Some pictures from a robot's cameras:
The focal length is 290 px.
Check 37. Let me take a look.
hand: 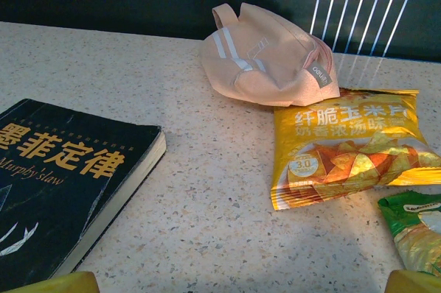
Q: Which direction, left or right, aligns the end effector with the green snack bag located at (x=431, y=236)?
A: Right, no doubt.
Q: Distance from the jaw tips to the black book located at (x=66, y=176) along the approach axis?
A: 107 mm from the fingertips.
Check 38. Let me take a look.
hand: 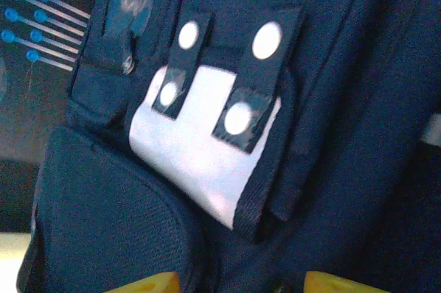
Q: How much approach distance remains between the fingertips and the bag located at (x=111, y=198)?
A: The bag located at (x=111, y=198): 72 mm.
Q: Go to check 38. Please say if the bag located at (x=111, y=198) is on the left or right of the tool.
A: Pretty sure it's left.
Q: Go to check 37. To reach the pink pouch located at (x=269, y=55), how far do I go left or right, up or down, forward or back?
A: 30 mm right, 57 mm up and 243 mm forward in the hand's frame.
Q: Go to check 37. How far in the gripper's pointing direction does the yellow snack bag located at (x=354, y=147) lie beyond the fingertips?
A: About 135 mm.
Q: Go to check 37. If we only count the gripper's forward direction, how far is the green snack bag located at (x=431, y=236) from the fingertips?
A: Estimated 73 mm.
